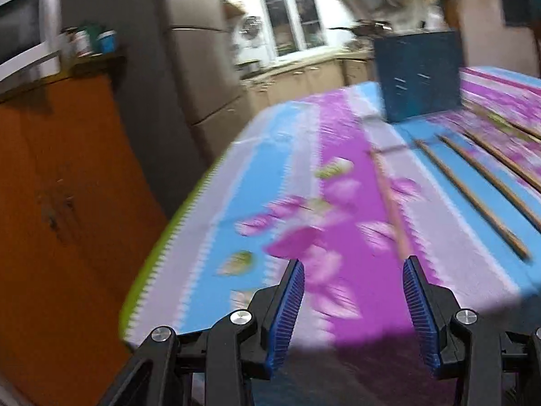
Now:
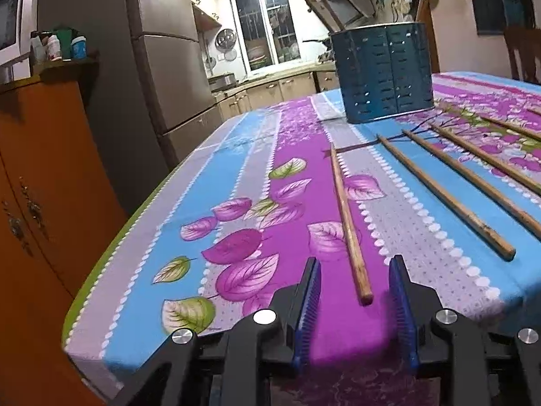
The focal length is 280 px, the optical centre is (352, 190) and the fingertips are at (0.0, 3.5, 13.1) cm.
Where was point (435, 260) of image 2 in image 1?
[467, 258]
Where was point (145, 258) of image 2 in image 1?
[205, 252]
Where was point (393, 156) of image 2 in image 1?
[430, 161]
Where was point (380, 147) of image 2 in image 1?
[418, 151]
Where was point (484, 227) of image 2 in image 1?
[508, 233]
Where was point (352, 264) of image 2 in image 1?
[400, 259]
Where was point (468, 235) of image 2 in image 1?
[494, 238]
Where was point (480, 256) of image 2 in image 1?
[503, 257]
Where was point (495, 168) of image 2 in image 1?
[520, 178]
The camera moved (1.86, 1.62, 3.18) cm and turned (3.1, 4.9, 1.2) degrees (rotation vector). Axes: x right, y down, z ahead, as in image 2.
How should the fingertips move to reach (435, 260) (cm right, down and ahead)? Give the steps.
Match in image 1: (467, 258)
Lens distortion: too large to triangulate
Estimated depth ≈ 14.5 cm
Right of the camera ≈ 4.5 cm
Down from the camera ≈ 3.8 cm
Offset = (right, down, depth) - fingertips = (4.5, 3.8, 14.5) - (0.0, 3.5, 13.1) = (4.5, 0.3, 1.4) cm
Between the fingers? maybe
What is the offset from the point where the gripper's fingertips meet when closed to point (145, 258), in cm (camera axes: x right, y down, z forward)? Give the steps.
Match in image 1: (205, 252)
Lens distortion: too large to triangulate
Estimated depth ≈ 19.0 cm
Right of the camera ≈ -18.1 cm
Down from the camera ≈ 6.0 cm
Offset = (right, down, depth) - fingertips = (-18.1, 6.0, 19.0) - (0.0, 3.5, 13.1) = (-18.1, 2.5, 5.9) cm
Between the fingers? no
